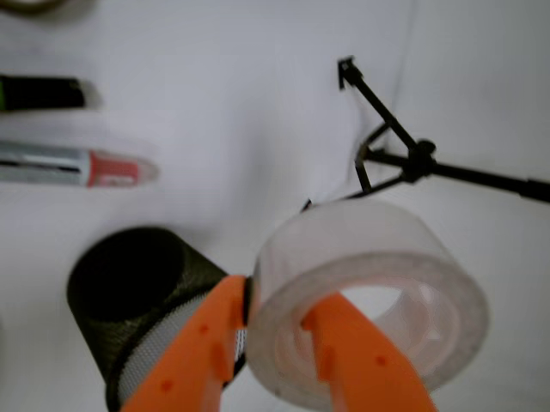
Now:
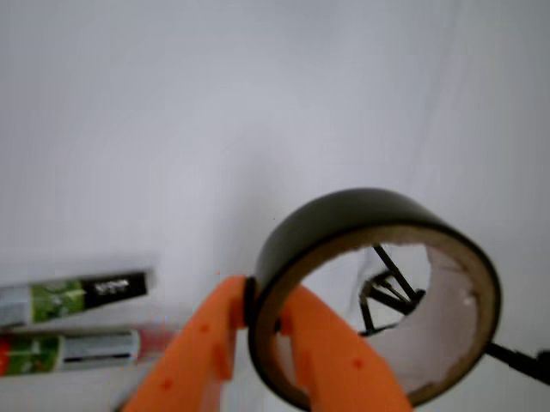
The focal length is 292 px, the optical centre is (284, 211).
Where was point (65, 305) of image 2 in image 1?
out of view
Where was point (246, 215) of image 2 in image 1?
[198, 30]
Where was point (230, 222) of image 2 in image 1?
[179, 36]
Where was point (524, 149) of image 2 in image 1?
out of view
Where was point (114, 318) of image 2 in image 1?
[57, 137]
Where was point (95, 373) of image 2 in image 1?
[52, 201]
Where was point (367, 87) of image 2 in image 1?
out of view
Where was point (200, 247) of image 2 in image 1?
[146, 64]
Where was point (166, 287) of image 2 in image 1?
[113, 110]
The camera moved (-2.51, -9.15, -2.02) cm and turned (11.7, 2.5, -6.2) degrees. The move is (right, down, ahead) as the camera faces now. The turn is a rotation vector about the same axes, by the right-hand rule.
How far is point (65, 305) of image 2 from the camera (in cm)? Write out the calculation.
In image 1: out of view, so can't triangulate
Estimated depth ≈ 15.2 cm
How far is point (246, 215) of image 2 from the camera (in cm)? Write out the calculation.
In image 1: (198, 30)
Lens distortion: small
Corrected for the turn = (198, 30) rotated by (-11.7, -2.5, 6.2) degrees = (209, 95)
Disparity in y = 95 − 215 = -120 px
Pixels from centre = 95 − 211 = -116 px
Depth = (focal length × move down − pixels from centre × move ahead) ÷ disparity = (292 × (-9.15) − (-116) × (-2.02)) ÷ (-120) = (-2671.8 − 234.32) ÷ (-120) = -2906.12 ÷ (-120) = 24.2 cm
